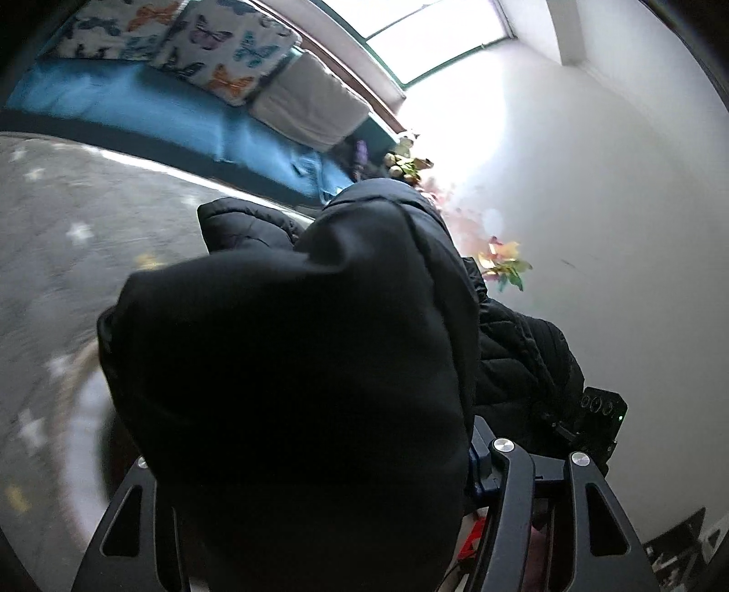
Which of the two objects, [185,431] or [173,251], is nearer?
[185,431]

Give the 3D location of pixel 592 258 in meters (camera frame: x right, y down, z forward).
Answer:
(1.339, -0.331, 1.226)

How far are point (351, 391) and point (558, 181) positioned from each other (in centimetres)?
196.7

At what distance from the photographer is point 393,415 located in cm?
6.3

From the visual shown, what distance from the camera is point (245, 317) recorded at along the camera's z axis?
60 millimetres

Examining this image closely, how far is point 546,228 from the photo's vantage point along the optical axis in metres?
1.39

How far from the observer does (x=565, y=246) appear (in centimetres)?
132.0

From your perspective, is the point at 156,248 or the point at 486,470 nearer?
the point at 486,470

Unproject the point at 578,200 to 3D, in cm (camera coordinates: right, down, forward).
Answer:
(132.0, -70.7, 125.5)

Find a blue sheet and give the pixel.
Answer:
(137, 105)

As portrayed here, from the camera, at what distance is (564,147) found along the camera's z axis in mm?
1273

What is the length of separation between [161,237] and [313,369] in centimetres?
33.0

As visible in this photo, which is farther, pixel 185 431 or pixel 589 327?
pixel 589 327

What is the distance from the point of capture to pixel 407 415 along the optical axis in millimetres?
64

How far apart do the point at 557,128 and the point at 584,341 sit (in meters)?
1.46

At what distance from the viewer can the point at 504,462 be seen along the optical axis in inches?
3.23

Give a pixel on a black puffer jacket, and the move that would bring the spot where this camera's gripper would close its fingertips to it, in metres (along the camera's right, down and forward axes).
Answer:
[292,364], offset (-0.016, -0.024, -0.070)

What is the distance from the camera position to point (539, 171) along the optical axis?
1.39m

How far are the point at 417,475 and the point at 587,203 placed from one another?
192.7 cm
